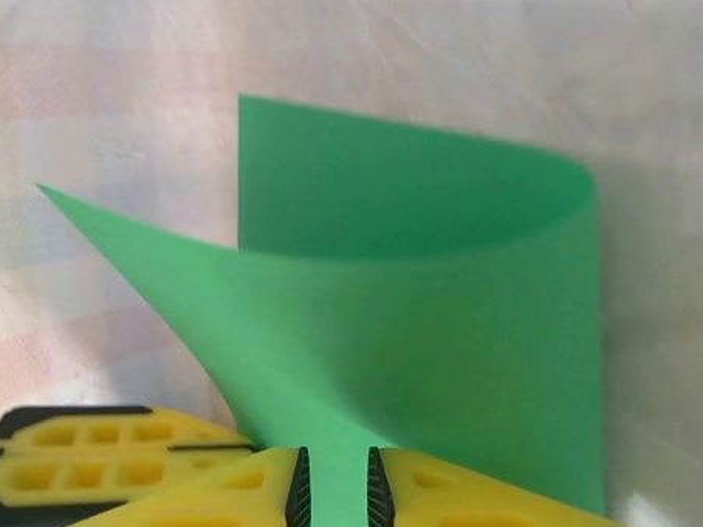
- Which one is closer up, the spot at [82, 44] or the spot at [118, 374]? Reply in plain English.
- The spot at [82, 44] is nearer.
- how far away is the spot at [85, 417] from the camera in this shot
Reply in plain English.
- Approximately 16.3 cm.
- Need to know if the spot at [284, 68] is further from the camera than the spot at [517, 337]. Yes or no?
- yes
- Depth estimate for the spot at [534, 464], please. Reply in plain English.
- Its depth is about 9.8 cm.
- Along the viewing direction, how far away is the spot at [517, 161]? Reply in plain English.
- 9.3 cm, roughly.
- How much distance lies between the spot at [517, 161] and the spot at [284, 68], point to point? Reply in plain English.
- That's roughly 5.6 cm.
